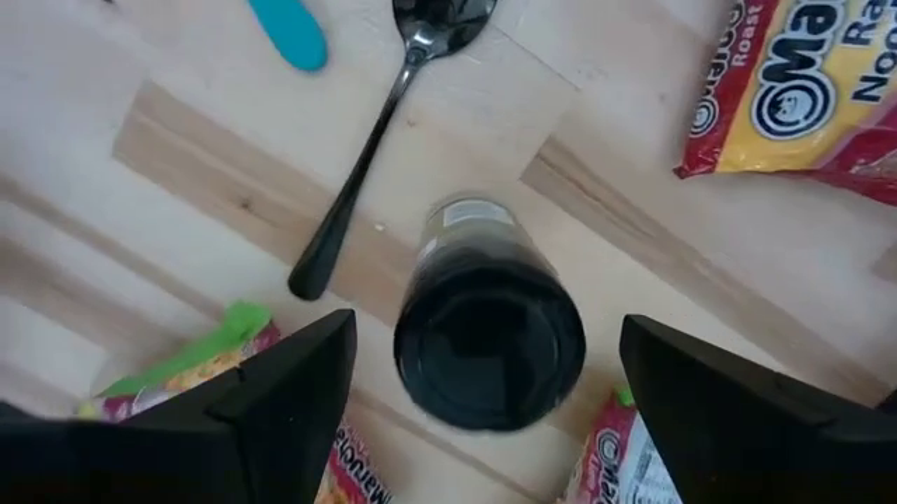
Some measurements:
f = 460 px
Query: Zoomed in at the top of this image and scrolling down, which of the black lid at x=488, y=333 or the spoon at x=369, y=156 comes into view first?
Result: the spoon
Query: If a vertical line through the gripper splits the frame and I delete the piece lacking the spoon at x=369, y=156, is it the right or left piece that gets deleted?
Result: right
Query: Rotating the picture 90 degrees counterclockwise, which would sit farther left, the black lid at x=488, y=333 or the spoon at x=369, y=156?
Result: the spoon
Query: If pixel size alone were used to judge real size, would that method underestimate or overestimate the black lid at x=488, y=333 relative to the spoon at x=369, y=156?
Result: overestimate
